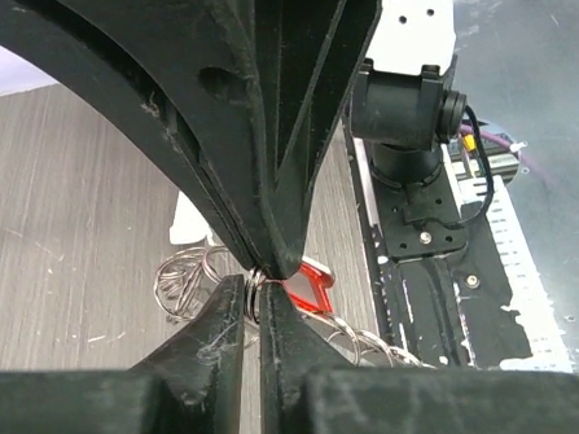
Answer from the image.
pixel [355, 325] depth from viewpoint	44.2 centimeters
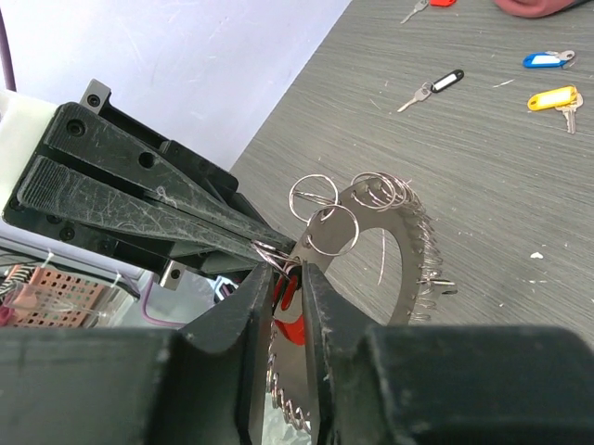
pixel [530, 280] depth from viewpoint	36.9 centimeters
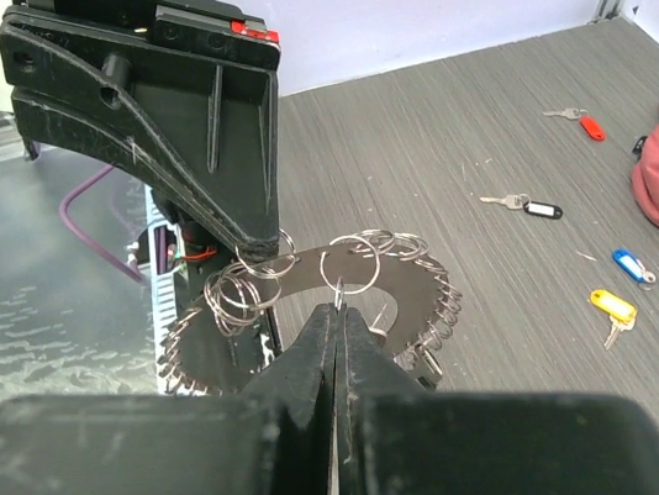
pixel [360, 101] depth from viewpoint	76.2 centimeters
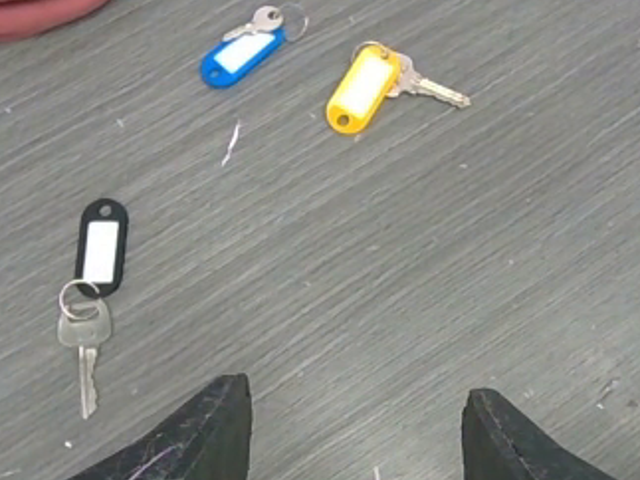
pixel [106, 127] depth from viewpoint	39.1 centimeters
